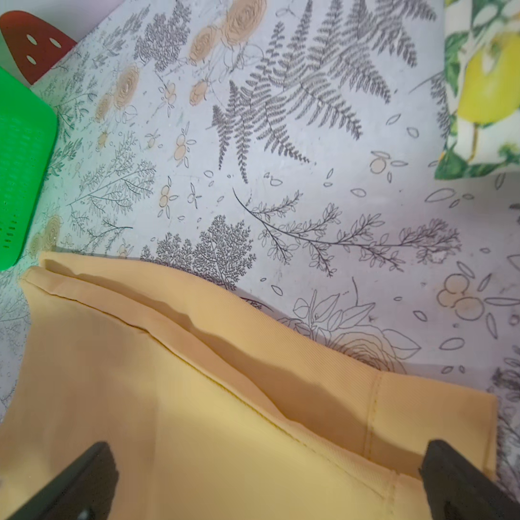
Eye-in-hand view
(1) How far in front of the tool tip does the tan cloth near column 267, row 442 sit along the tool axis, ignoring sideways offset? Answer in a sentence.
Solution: The gripper's remaining advance to be level with the tan cloth near column 267, row 442 is 0.042 m.
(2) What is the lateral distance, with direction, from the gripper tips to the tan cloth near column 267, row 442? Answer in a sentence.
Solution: Lining my fingers up with the tan cloth near column 267, row 442 takes a sideways move of 0.002 m left.
